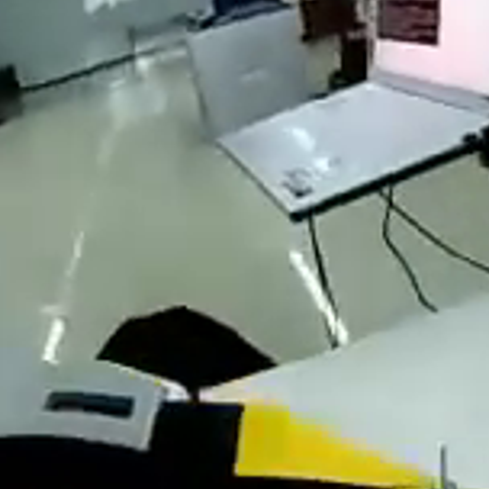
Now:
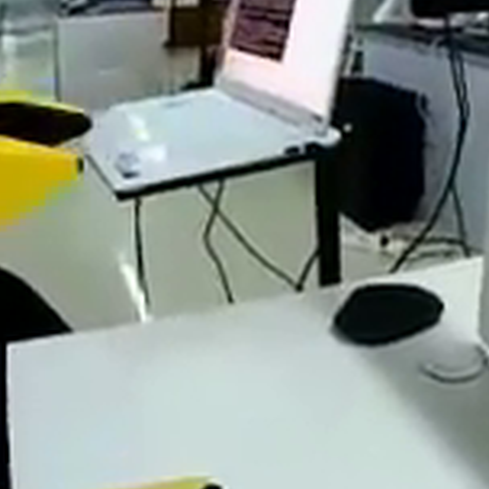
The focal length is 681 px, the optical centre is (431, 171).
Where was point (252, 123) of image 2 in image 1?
[419, 114]
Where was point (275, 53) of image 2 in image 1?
[428, 36]
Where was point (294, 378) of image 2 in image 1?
out of view
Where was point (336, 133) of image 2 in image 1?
out of view
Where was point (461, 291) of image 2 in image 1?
out of view
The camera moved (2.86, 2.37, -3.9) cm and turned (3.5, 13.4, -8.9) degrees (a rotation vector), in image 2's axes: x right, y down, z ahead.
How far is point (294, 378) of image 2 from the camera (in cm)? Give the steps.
Same point in image 1: out of view, so can't triangulate
Depth by eye ~ 51.3 cm
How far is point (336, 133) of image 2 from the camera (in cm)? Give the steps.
Same point in image 1: out of view, so can't triangulate
Depth by eye ~ 75.9 cm
